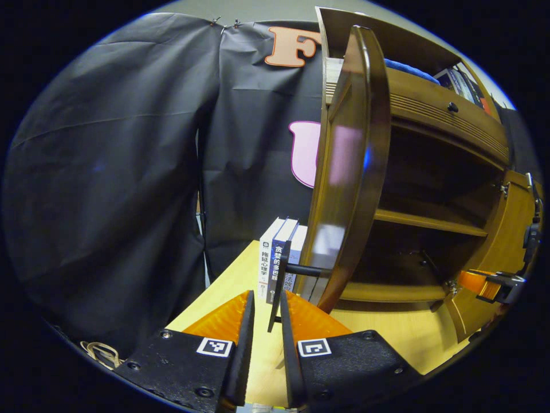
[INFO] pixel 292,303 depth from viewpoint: 0.116 metres
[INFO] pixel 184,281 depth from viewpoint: 0.634 metres
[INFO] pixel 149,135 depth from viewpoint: 0.373 metres
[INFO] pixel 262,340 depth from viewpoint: 0.382 metres
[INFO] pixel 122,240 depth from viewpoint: 0.358 metres
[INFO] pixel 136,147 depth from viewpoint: 0.347 metres
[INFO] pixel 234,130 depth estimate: 0.593 metres
